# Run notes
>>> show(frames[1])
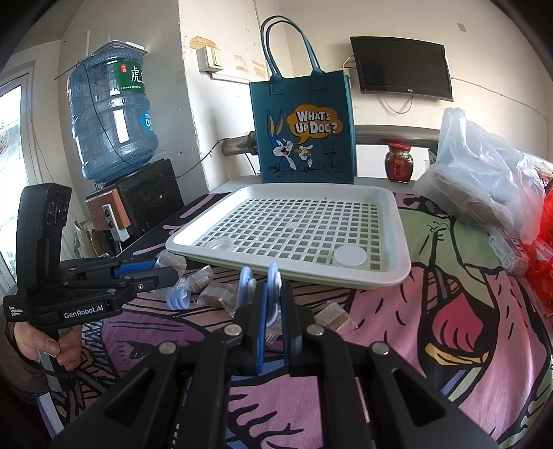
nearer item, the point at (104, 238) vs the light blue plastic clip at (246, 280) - The light blue plastic clip at (246, 280)
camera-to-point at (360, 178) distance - 53 cm
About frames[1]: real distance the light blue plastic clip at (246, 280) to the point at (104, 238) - 67 cm
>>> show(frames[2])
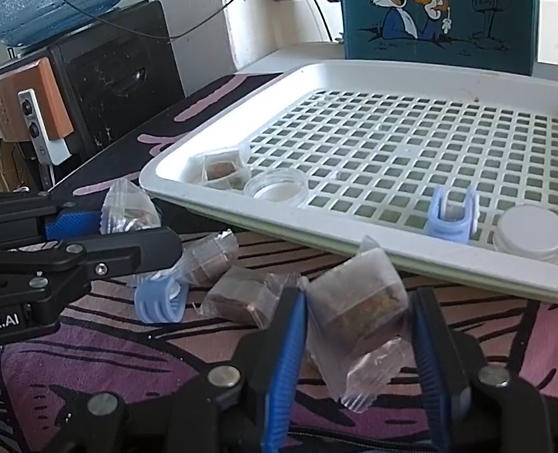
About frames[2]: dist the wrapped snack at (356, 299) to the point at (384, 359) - 2 cm
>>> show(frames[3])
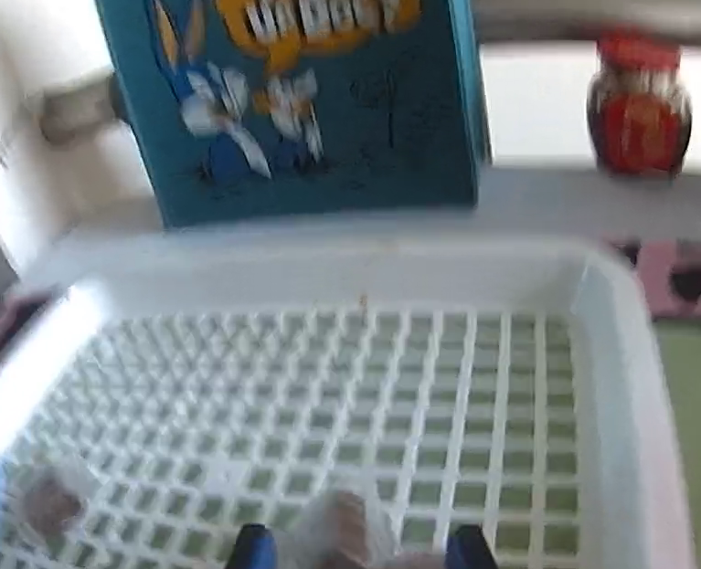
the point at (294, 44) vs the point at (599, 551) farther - The point at (294, 44)
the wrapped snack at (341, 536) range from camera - 15 cm
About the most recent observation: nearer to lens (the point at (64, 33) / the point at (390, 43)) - The point at (390, 43)
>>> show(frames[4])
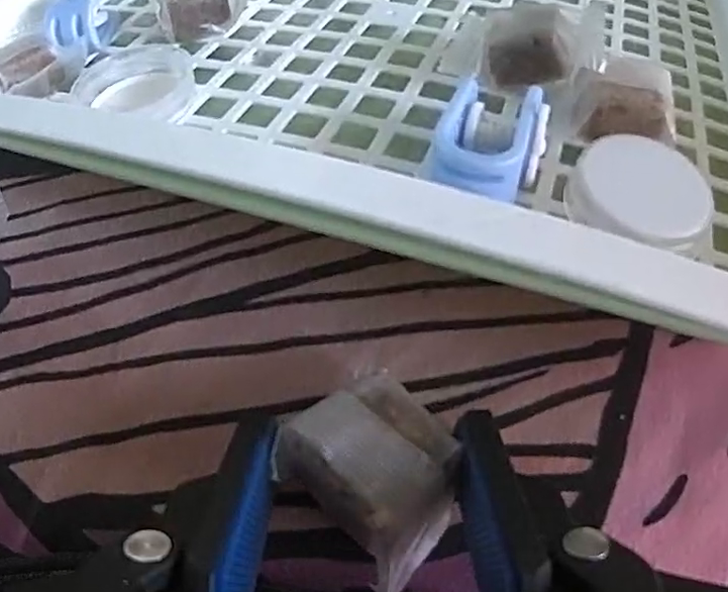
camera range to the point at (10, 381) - 14 cm
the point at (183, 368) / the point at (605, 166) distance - 11 cm
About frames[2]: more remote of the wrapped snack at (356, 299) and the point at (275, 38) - The point at (275, 38)
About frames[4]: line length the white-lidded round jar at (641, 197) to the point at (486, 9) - 12 cm
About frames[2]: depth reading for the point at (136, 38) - 52 cm
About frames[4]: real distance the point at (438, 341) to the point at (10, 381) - 11 cm
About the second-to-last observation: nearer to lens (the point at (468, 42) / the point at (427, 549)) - The point at (427, 549)
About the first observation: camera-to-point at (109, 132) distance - 36 cm
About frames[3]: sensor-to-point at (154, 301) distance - 31 cm
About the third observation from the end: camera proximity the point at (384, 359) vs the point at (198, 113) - The point at (384, 359)
